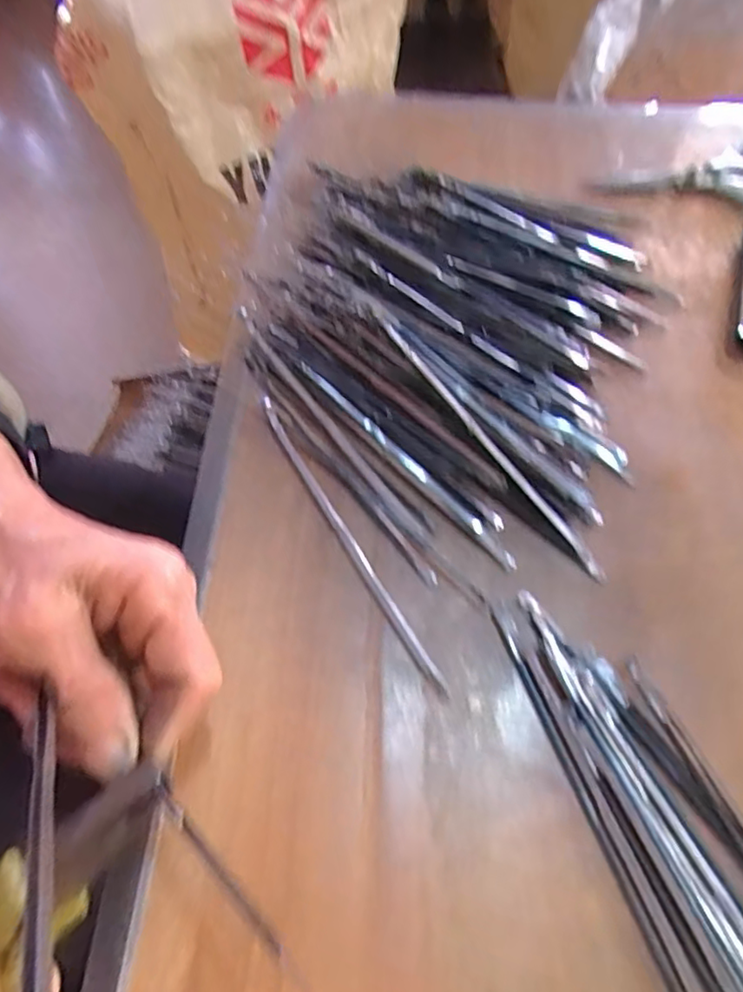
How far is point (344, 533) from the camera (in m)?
0.31
